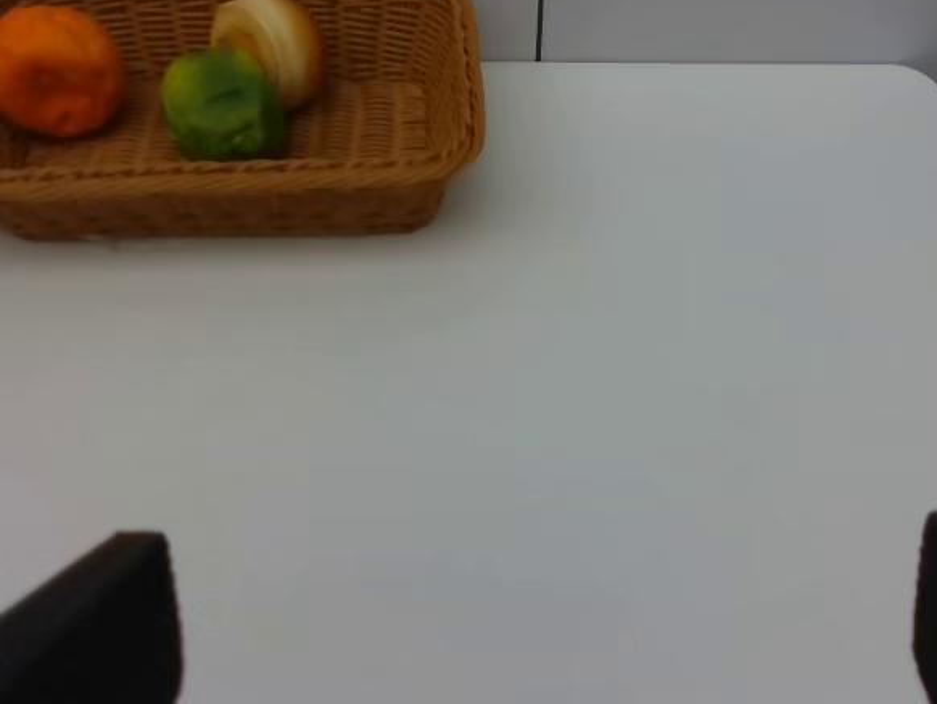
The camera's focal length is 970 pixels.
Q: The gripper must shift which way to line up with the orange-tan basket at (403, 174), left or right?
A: Left.
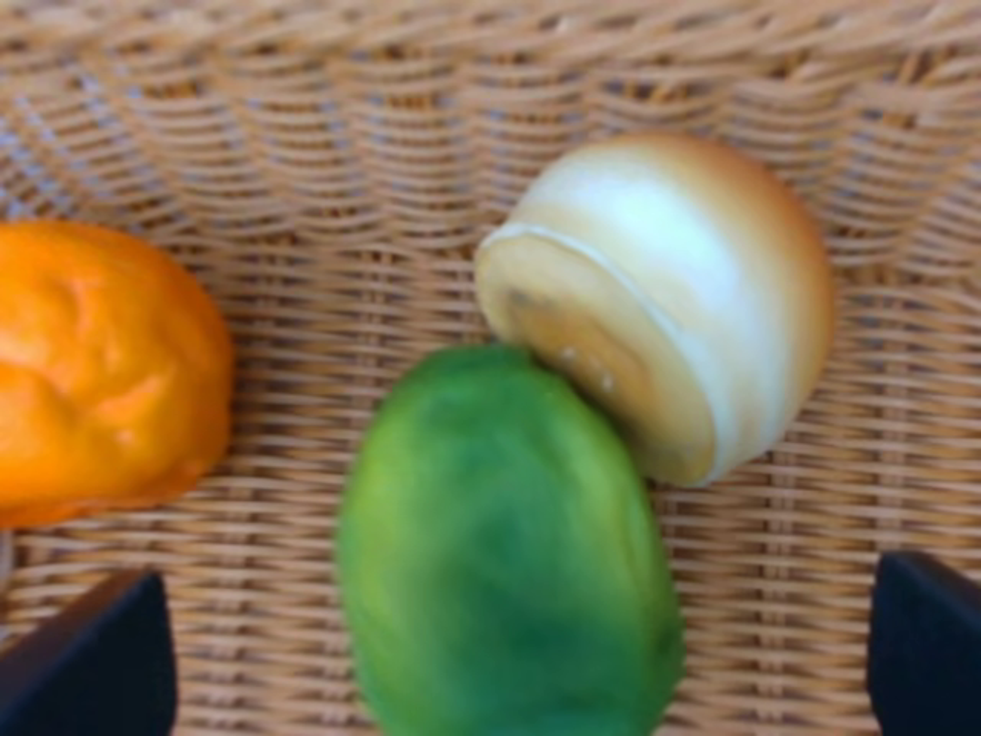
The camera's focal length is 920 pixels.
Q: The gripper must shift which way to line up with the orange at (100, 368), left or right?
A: Left.
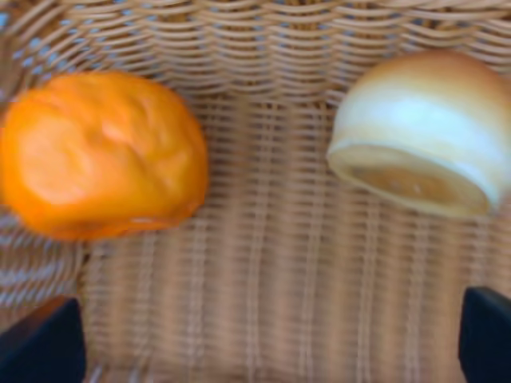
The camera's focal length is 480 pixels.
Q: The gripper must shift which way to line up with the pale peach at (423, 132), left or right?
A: Right.
